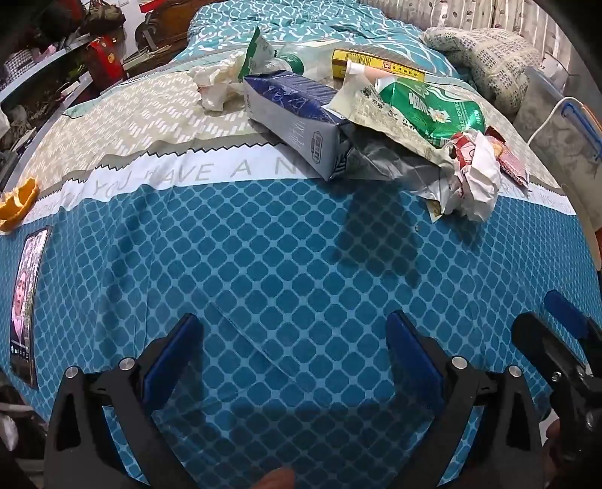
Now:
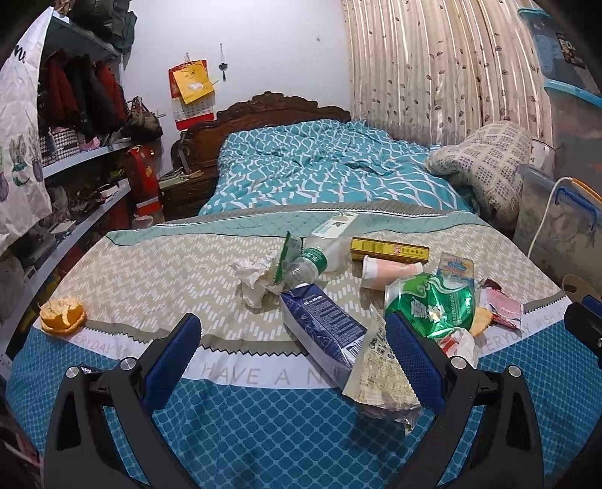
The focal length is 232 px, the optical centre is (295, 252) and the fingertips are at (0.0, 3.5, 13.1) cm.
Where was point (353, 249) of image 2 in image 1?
[334, 59]
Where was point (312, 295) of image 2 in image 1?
[284, 74]
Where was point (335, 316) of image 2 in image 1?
[312, 85]
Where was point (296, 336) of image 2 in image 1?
[262, 123]
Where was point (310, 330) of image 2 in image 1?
[279, 97]
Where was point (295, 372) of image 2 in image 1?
[259, 161]
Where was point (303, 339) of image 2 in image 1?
[270, 119]
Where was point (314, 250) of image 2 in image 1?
[289, 54]
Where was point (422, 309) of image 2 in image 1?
[422, 105]
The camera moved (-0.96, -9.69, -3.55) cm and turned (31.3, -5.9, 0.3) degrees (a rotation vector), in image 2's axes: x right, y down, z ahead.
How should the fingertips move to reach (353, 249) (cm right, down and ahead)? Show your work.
Same point in image 1: (334, 59)
Lens distortion: too large to triangulate
Estimated depth ≈ 34.0 cm
Right of the camera ≈ 8.7 cm
Down from the camera ≈ -0.5 cm
From the fingertips = (right, down, depth) - fingertips = (8.7, -0.5, 34.0) - (0.0, 3.5, 13.1) = (8.7, -4.0, 20.9) cm
Between the fingers? no
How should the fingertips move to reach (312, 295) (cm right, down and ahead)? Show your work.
Same point in image 1: (284, 74)
Lens distortion: too large to triangulate
Estimated depth ≈ 24.7 cm
Right of the camera = (x - centre x) · depth / focal length = (312 - 295) · 24.7 / 232 = 1.8 cm
Down from the camera = (y - centre y) · depth / focal length = (295 - 252) · 24.7 / 232 = 4.6 cm
From the fingertips = (right, down, depth) - fingertips = (1.8, 4.6, 24.7) - (0.0, 3.5, 13.1) = (1.8, 1.1, 11.6) cm
Between the fingers? no
